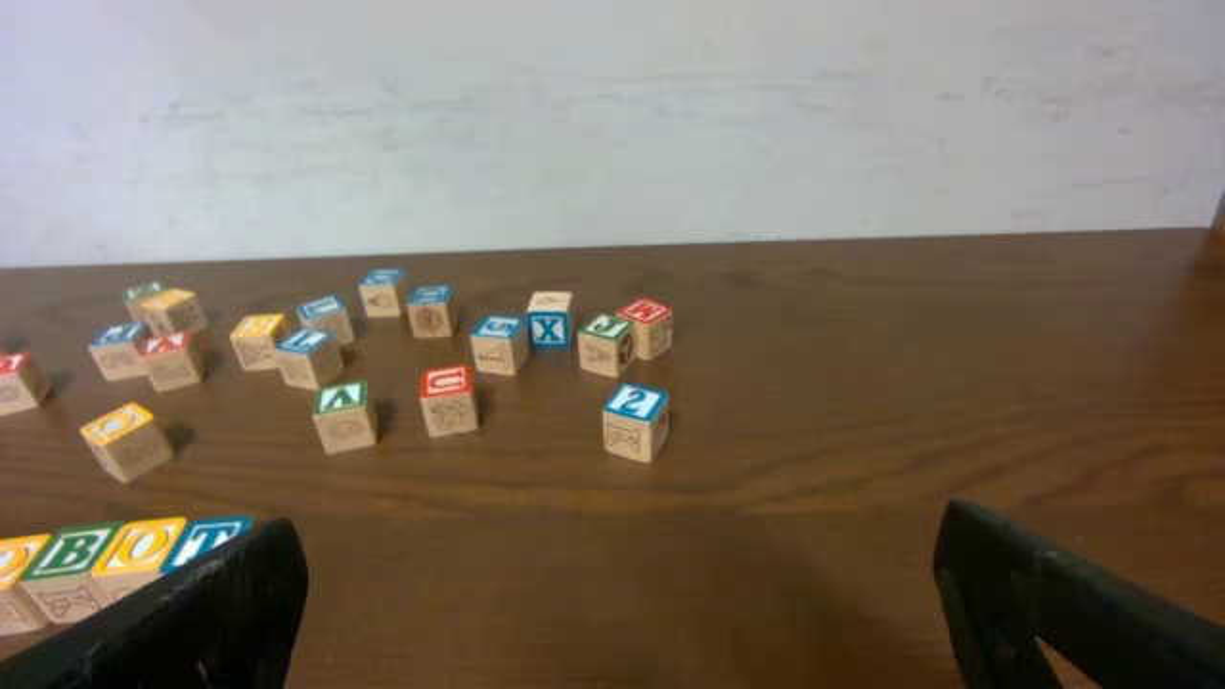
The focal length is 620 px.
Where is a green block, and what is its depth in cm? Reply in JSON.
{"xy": [69, 554], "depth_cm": 27.6}
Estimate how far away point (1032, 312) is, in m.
0.477
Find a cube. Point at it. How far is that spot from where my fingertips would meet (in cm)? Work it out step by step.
Where the fingertips would meet: at (604, 569), depth ≈ 9.5 cm
Cube: at (636, 408), depth ≈ 34.5 cm
Forward = object depth − fingertip depth = 34.5 − 9.5 = 25.0 cm
Right of the fingertips ≈ 1.7 cm
Down from the fingertips ≈ 0.2 cm
Straight-line distance = √(forward² + right² + down²) = √(25.0² + 1.7² + 0.2²) = 25.1 cm
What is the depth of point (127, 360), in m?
0.444
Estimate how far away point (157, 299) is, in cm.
49.1
